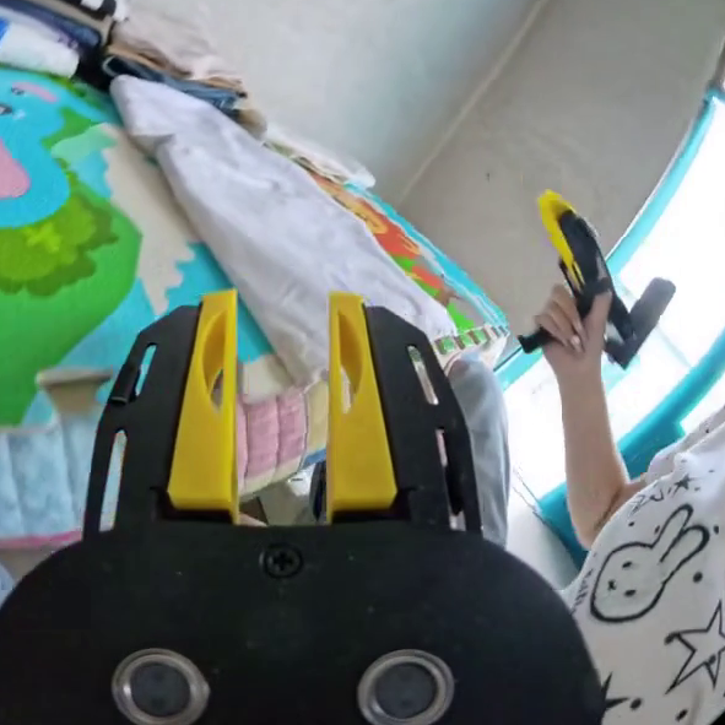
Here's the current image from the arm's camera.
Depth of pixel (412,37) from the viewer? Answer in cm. 110 cm
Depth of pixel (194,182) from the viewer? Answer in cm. 31 cm
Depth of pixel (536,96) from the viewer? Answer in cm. 152 cm
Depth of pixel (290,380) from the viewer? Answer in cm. 27 cm
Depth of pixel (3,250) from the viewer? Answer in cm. 14 cm
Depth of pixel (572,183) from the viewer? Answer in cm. 156 cm
